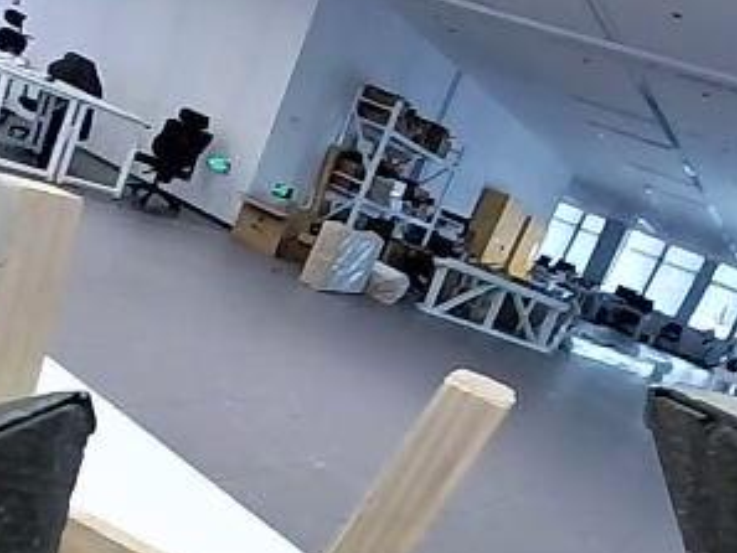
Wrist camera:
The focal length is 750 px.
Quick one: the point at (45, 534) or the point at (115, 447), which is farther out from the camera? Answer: The point at (115, 447)
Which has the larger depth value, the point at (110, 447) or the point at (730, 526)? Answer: The point at (110, 447)
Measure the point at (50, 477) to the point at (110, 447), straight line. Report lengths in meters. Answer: Approximately 0.561 m
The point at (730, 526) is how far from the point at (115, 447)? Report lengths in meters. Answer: Approximately 0.599 m
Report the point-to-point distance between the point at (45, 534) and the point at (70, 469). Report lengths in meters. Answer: Approximately 0.010 m
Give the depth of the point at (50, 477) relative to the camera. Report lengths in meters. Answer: Approximately 0.089 m
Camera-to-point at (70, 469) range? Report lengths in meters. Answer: Approximately 0.095 m
